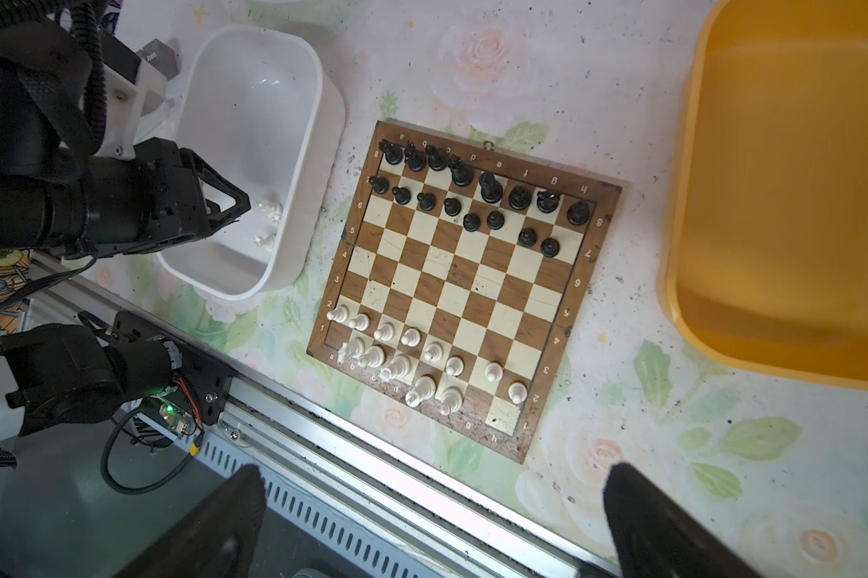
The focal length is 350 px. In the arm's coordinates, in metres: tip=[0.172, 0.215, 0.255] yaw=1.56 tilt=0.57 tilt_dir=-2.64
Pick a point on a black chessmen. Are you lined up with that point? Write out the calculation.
Black chessmen: at (380, 185)
Spot straight below the gripper: (509, 349)
Offset right in the picture: about -0.122 m
Offset up in the picture: about 0.147 m
Picture right, in the arm's axes = (cos(yaw), sin(yaw)) = (cos(1.56), sin(1.56)) = (0.011, 1.000)
Picture up, in the arm's axes = (-sin(yaw), cos(yaw)) = (-1.000, 0.011)
Move = offset right * picture right + offset up * picture up = -0.122 * (0.011, 1.000) + 0.147 * (-1.000, 0.011) = (-0.148, -0.120) m
New position = tip + move = (0.172, 0.215) + (-0.148, -0.120) = (0.024, 0.095) m
Distance to move = sqrt((-0.148)^2 + (-0.120)^2) = 0.191 m
Lined up (within 0.02 m)? 0.191 >= 0.02, so no
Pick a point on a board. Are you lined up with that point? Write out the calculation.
Board: at (488, 298)
Spot straight below the gripper: (509, 349)
Offset right in the picture: about -0.018 m
Offset up in the picture: about 0.042 m
Picture right, in the arm's axes = (cos(yaw), sin(yaw)) = (cos(1.56), sin(1.56)) = (0.011, 1.000)
Picture up, in the arm's axes = (-sin(yaw), cos(yaw)) = (-1.000, 0.011)
Move = offset right * picture right + offset up * picture up = -0.018 * (0.011, 1.000) + 0.042 * (-1.000, 0.011) = (-0.042, -0.018) m
New position = tip + move = (0.172, 0.215) + (-0.042, -0.018) = (0.130, 0.197) m
Distance to move = sqrt((-0.042)^2 + (-0.018)^2) = 0.046 m
Lined up (within 0.02 m)? 0.046 >= 0.02, so no
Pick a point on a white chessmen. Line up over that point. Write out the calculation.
White chessmen: at (421, 392)
Spot straight below the gripper: (509, 349)
Offset right in the picture: about -0.080 m
Offset up in the picture: about -0.039 m
Picture right, in the arm's axes = (cos(yaw), sin(yaw)) = (cos(1.56), sin(1.56)) = (0.011, 1.000)
Picture up, in the arm's axes = (-sin(yaw), cos(yaw)) = (-1.000, 0.011)
Move = offset right * picture right + offset up * picture up = -0.080 * (0.011, 1.000) + (-0.039) * (-1.000, 0.011) = (0.038, -0.080) m
New position = tip + move = (0.172, 0.215) + (0.038, -0.080) = (0.210, 0.135) m
Distance to move = sqrt(0.038^2 + (-0.080)^2) = 0.089 m
Already lined up (within 0.02 m)? 0.089 >= 0.02, so no
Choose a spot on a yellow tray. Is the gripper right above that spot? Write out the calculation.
Yellow tray: at (801, 285)
Spot straight below the gripper: (509, 349)
Offset right in the picture: about 0.218 m
Offset up in the picture: about 0.051 m
Picture right, in the arm's axes = (cos(yaw), sin(yaw)) = (cos(1.56), sin(1.56)) = (0.011, 1.000)
Picture up, in the arm's axes = (-sin(yaw), cos(yaw)) = (-1.000, 0.011)
Move = offset right * picture right + offset up * picture up = 0.218 * (0.011, 1.000) + 0.051 * (-1.000, 0.011) = (-0.049, 0.219) m
New position = tip + move = (0.172, 0.215) + (-0.049, 0.219) = (0.123, 0.434) m
Distance to move = sqrt((-0.049)^2 + 0.219^2) = 0.224 m
Lined up (within 0.02 m)? 0.224 >= 0.02, so no
